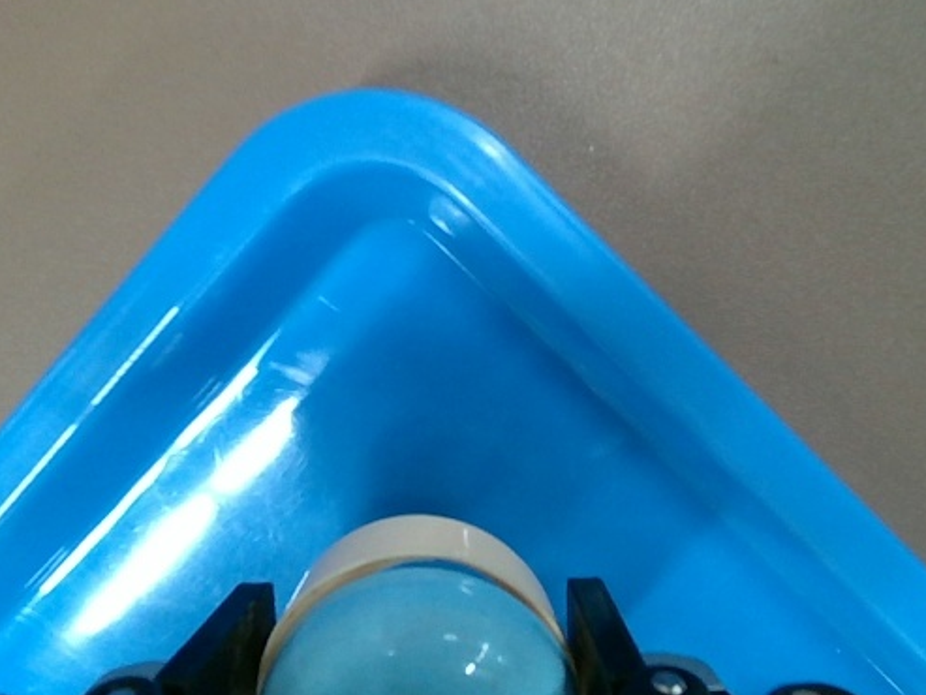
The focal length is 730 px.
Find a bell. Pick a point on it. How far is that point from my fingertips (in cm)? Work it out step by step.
Where the fingertips would meet: pixel (418, 605), depth ~ 16.4 cm
Bell: pixel (417, 658), depth ~ 11.4 cm
Ahead = object depth - fingertip depth = 11.4 - 16.4 = -5.0 cm
Right of the fingertips ~ 0.3 cm
Down from the fingertips ~ -1.0 cm
Distance = sqrt(ahead**2 + right**2 + down**2) = sqrt((-5.0)**2 + 0.3**2 + (-1.0)**2) = 5.1 cm
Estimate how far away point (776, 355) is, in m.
0.17
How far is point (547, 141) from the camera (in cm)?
16.1
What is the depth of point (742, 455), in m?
0.14
